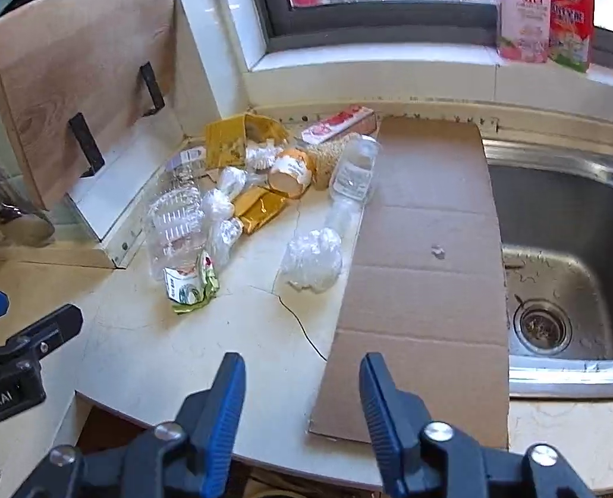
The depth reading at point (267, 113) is 65.4 centimetres.
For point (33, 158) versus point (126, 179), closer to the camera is point (33, 158).
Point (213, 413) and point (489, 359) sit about 27.4 centimetres from each other.
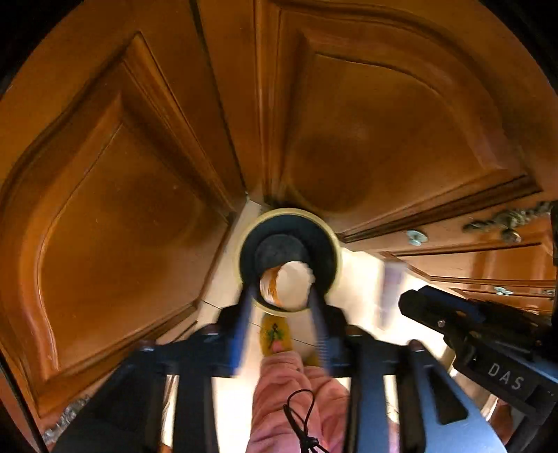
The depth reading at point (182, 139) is 19.3 centimetres.
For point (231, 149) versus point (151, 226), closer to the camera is point (151, 226).
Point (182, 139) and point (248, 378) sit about 74.1 centimetres from each other.
